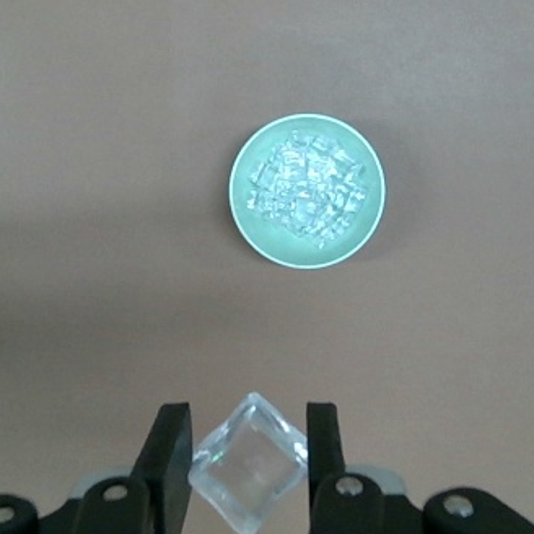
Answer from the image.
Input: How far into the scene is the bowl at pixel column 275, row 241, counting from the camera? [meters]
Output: around 0.575 m
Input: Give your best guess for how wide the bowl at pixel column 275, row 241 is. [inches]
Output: around 5.4 in
